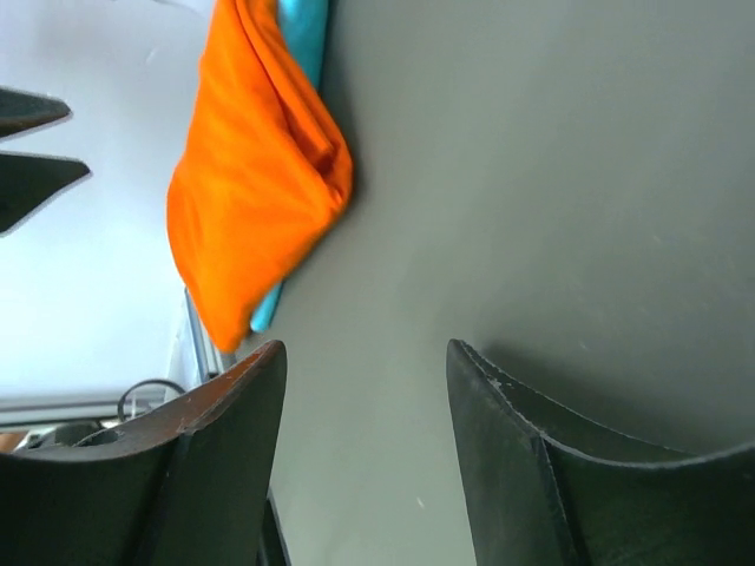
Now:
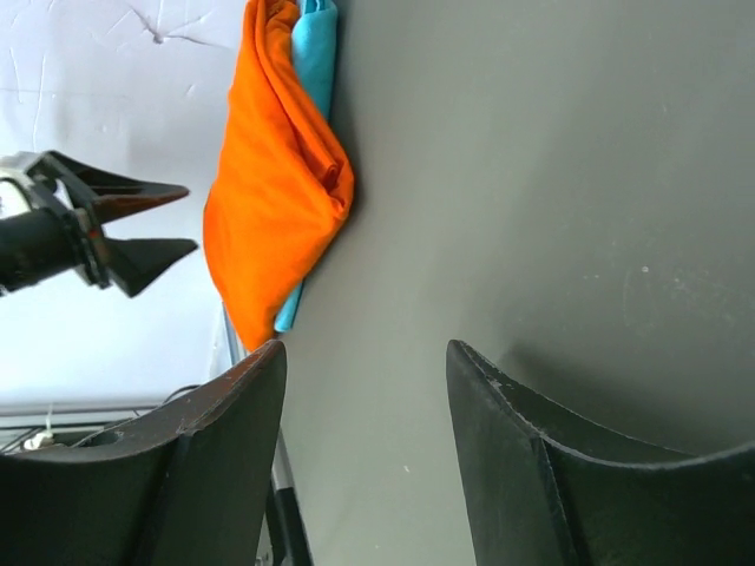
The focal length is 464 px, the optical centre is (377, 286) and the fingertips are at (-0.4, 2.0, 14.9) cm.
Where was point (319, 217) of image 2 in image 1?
[311, 207]
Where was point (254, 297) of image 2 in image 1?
[228, 293]
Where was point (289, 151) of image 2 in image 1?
[277, 129]
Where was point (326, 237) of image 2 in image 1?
[319, 230]
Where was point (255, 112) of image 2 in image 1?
[235, 82]
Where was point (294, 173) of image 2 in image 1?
[283, 155]
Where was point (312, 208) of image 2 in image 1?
[302, 195]
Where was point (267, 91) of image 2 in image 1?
[250, 57]
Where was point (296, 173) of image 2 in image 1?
[286, 156]
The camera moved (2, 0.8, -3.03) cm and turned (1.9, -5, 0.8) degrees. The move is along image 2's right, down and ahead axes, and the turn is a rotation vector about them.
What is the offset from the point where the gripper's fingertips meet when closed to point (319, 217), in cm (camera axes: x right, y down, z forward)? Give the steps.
Match in image 1: (311, 207)
Lens distortion: small
Corrected for the turn = (311, 207) rotated by (-1.9, 5, -0.8) degrees = (351, 224)
Disparity in x = 351 - 319 = 32 px
Pixels from centre = 351 - 377 = -26 px
Depth = (focal length · move right - pixels from centre · move ahead) / disparity = (464 · 2 - (-26) · (-3.03)) / 32 = (928 - 78.78) / 32 = 849.22 / 32 = 26.5 cm
Right of the camera = (x - centre x) · depth / focal length = (319 - 377) · 26.5 / 464 = -3.3 cm
Down from the camera = (y - centre y) · depth / focal length = (217 - 286) · 26.5 / 464 = -3.9 cm
From the fingertips = (right, down, depth) - fingertips = (-3.3, -3.9, 26.5) - (-0.4, 2.0, 14.9) = (-2.9, -5.9, 11.6) cm
Between the fingers? no
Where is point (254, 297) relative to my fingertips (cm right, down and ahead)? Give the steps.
Match in image 1: (228, 293)
Lens distortion: small
Corrected for the turn = (228, 293) rotated by (-1.9, 5, -0.8) degrees = (272, 310)
Disparity in x = 272 - 254 = 18 px
Pixels from centre = 272 - 377 = -105 px
Depth = (focal length · move right - pixels from centre · move ahead) / disparity = (464 · 2 - (-105) · (-3.03)) / 18 = (928 - 318.15) / 18 = 609.85 / 18 = 33.9 cm
Right of the camera = (x - centre x) · depth / focal length = (254 - 377) · 33.9 / 464 = -9.0 cm
Down from the camera = (y - centre y) · depth / focal length = (297 - 286) · 33.9 / 464 = 0.8 cm
From the fingertips = (right, down, depth) - fingertips = (-9.0, 0.8, 33.9) - (-0.4, 2.0, 14.9) = (-8.6, -1.2, 19.0) cm
Between the fingers? no
